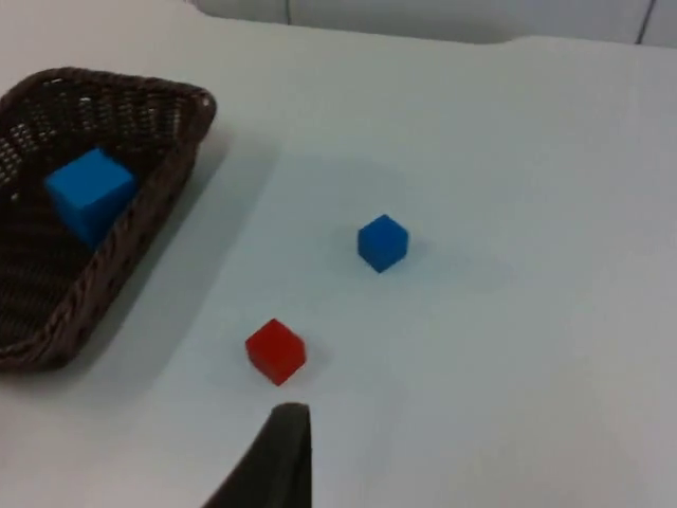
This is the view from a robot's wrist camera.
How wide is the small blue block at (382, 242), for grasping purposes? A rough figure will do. roughly 4 centimeters
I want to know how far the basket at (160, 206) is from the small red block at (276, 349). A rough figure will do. Approximately 17 centimeters.
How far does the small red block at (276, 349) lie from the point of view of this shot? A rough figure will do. That's 44 centimeters.
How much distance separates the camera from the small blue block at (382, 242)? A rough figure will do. 49 centimeters, roughly.
